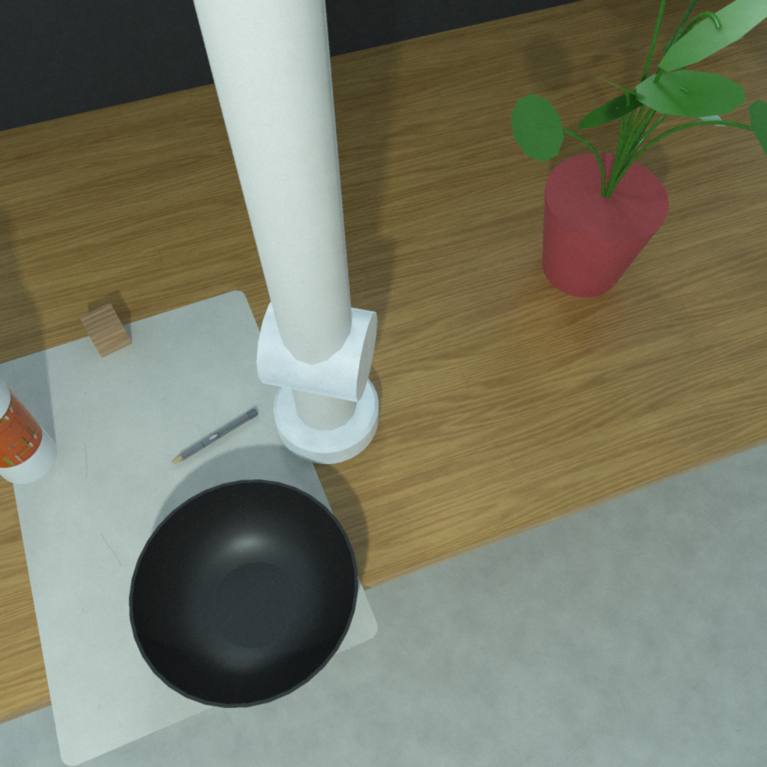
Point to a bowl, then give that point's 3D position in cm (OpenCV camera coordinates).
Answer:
[243,594], at (-13.2, 19.9, 69.9)

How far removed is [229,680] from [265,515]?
0.493 ft

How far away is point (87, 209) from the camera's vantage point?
0.952 m

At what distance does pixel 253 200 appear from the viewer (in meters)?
0.465

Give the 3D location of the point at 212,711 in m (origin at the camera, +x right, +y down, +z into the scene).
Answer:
(-0.320, 0.614, 1.384)

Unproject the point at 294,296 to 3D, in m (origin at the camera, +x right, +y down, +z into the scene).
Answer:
(-0.066, -0.065, 0.548)

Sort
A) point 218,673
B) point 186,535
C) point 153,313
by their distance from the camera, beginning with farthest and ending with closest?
point 153,313 > point 186,535 > point 218,673

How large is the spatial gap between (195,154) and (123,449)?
443mm

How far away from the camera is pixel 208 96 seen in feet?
3.498

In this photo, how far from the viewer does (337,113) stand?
1.049 meters

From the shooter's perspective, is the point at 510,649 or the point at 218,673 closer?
the point at 218,673

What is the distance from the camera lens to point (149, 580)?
0.659 m

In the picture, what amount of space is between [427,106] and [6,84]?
22.30 inches

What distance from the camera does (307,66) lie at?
37.6 centimetres

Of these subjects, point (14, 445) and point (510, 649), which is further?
point (510, 649)

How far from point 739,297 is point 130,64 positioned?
2.793 ft

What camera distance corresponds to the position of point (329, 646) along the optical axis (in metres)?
0.639

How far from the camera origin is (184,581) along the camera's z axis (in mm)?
691
